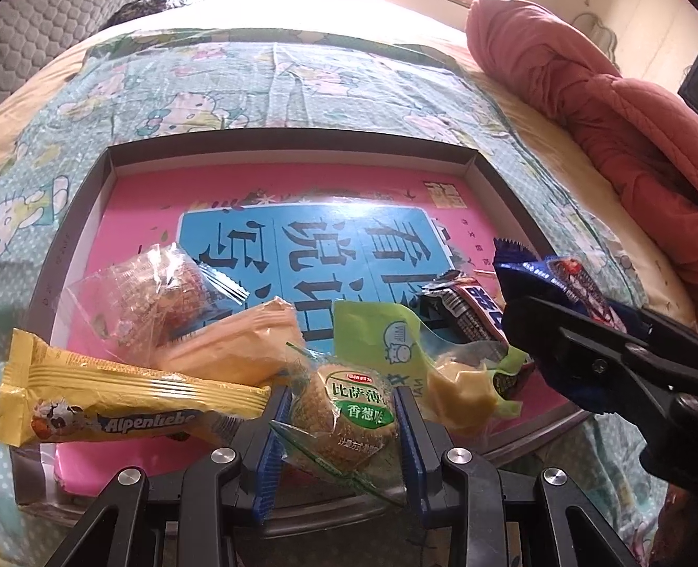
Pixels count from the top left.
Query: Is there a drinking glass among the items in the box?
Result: No, there is no drinking glass among the items in the box.
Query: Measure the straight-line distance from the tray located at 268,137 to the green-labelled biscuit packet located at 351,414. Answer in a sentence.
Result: The real-world distance between the tray located at 268,137 and the green-labelled biscuit packet located at 351,414 is approximately 0.194 meters.
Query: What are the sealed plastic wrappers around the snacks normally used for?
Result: Keeping food fresh and clean
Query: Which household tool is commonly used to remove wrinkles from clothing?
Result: A clothes iron
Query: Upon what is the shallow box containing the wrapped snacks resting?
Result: The box is resting on a light blue patterned cloth.
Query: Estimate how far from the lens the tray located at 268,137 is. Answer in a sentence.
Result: The z-distance from the camera to the tray located at 268,137 is 0.209 meters.
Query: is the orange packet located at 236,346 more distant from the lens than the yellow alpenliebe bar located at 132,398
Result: Yes
